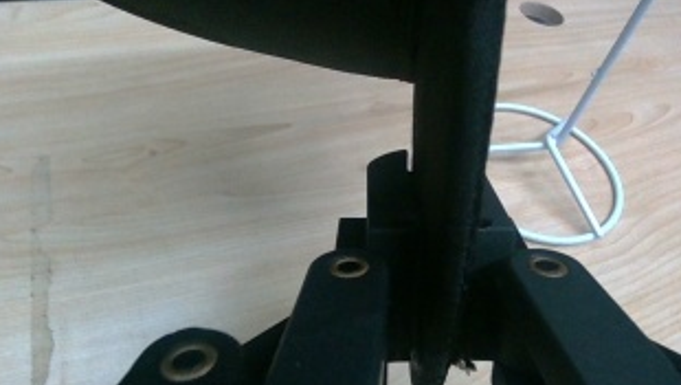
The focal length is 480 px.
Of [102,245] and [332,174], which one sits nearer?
[102,245]

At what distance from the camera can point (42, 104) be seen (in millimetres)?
338

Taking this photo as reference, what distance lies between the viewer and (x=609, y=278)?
288mm

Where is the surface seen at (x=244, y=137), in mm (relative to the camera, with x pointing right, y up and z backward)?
(-65, 39, -337)

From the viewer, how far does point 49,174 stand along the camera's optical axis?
29.9 centimetres

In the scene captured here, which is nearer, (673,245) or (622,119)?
(673,245)

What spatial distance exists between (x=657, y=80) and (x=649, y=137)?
10.1cm

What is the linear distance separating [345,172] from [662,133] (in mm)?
285

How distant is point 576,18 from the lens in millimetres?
509

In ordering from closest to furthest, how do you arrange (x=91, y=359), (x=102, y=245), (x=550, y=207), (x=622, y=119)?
(x=91, y=359)
(x=102, y=245)
(x=550, y=207)
(x=622, y=119)

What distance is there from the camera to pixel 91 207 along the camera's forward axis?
288 mm

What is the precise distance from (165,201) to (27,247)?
0.072 m

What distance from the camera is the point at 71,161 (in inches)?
12.11

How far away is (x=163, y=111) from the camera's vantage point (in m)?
0.346

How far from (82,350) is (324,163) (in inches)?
6.77

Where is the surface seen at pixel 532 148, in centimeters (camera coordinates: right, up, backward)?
(14.0, 3.2, -33.7)

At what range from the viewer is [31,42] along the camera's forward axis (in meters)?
0.380

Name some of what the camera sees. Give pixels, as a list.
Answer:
- brim (453, 111)
